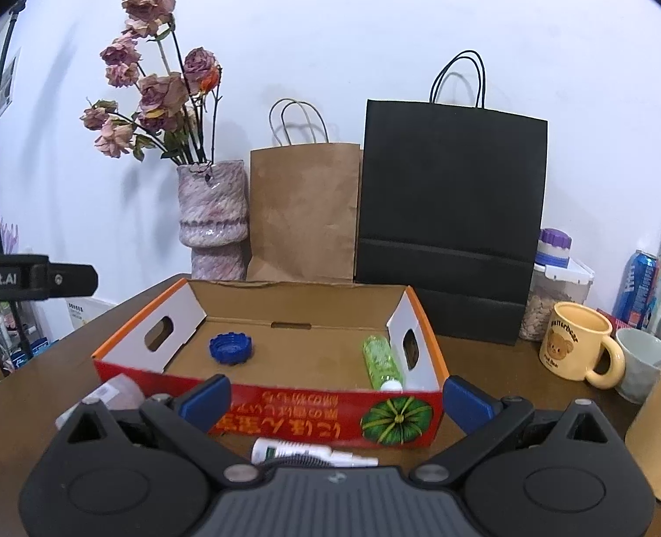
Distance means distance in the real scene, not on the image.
What is the Euclidean distance between the spot at (297,187) and the spot at (267,61)? Round it.
Answer: 11 inches
Is it more than 30 inches from the camera to the spot at (500,143)?
Answer: no
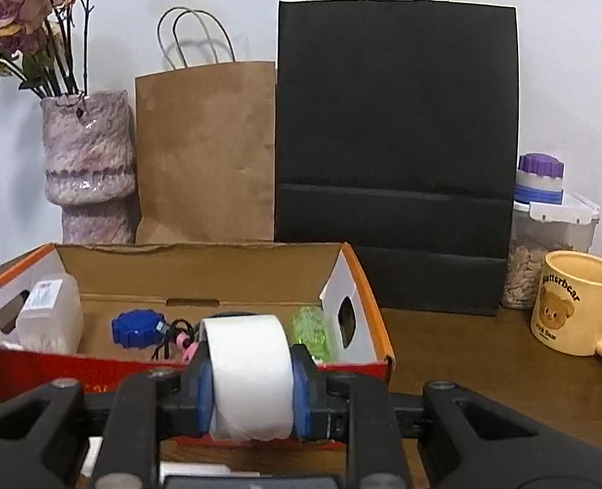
What is the Euclidean distance between the spot at (441,66) and the spot at (200,266)? Round it.
Answer: 13 inches
Is it more than 7.9 inches from the camera to the spot at (362,176)?
Answer: yes
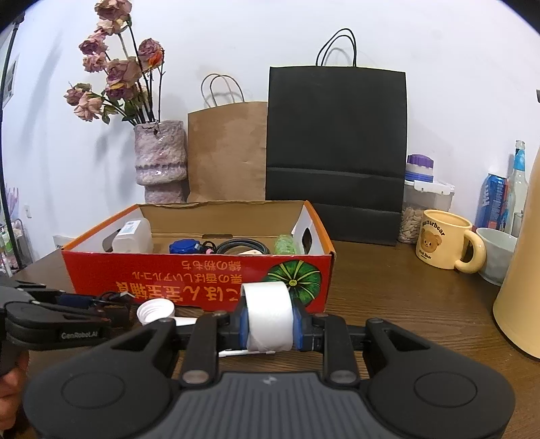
What is the Euclidean distance between the spot at (322,130) and the spot at (371,221)? Round it.
Answer: 7 inches
Is it more than 7 inches from the camera to the spot at (322,130)?
Answer: yes
